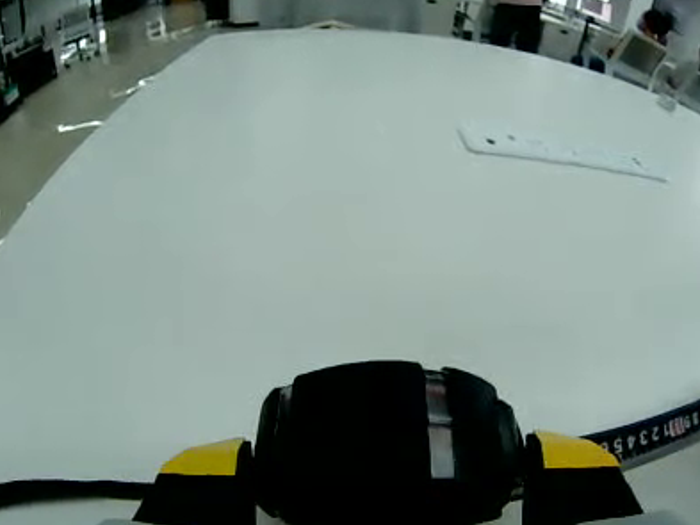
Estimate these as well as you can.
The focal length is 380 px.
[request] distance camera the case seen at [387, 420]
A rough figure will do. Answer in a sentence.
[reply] From the viewpoint of this photo, the case seen at [387, 420] is 82 millimeters away.
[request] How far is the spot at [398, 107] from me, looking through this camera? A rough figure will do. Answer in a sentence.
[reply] Along the camera's viewing axis, the spot at [398, 107] is 415 millimeters out.
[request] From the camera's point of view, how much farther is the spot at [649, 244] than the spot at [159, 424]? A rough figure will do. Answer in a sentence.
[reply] The camera's distance to the spot at [649, 244] is greater than its distance to the spot at [159, 424] by 108 millimeters.
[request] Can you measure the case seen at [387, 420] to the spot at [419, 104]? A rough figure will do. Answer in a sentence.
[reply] Measured point to point, the case seen at [387, 420] and the spot at [419, 104] are 424 millimeters apart.
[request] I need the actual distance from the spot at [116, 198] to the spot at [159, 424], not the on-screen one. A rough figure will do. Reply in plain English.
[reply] Straight-line distance, the spot at [116, 198] to the spot at [159, 424]: 208 millimeters.
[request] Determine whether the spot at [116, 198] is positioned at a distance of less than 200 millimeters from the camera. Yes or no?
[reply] no
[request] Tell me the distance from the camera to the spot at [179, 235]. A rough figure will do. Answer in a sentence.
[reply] The spot at [179, 235] sits 248 millimeters from the camera.
